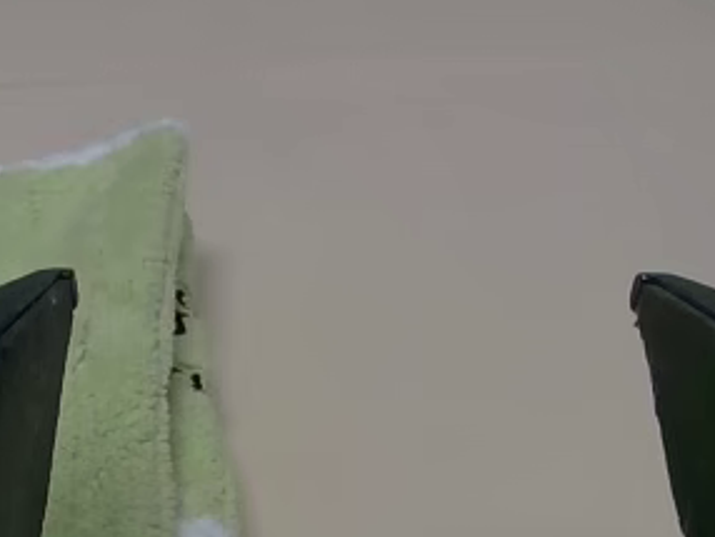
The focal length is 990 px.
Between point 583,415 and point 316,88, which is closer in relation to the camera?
point 583,415

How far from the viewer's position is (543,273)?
0.299m

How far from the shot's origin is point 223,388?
0.832 feet

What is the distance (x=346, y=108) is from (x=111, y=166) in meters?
0.172

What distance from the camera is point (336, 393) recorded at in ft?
0.826

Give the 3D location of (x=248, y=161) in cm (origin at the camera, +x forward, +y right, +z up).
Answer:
(36.7, -4.1, 4.0)

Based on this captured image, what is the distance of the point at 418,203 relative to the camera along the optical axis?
13.26 inches

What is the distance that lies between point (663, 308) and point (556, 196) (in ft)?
0.760

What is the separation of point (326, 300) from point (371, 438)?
5.9cm

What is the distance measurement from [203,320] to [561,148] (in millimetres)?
162

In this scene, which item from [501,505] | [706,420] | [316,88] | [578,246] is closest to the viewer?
[706,420]

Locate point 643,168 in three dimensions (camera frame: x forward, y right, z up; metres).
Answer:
(0.357, 0.100, 0.035)

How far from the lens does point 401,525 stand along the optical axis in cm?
21.5

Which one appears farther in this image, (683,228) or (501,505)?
(683,228)

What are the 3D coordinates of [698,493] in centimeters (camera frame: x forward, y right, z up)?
(10.6, 3.5, -2.3)

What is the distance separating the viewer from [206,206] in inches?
13.23

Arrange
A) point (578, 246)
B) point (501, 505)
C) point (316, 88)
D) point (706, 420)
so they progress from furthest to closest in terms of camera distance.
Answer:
point (316, 88) → point (578, 246) → point (501, 505) → point (706, 420)

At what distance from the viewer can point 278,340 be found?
270mm

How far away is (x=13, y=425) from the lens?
96 mm

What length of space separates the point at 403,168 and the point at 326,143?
3.7 centimetres

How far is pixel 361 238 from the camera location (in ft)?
1.041

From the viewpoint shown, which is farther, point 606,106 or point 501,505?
point 606,106

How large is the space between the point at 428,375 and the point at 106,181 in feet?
0.315
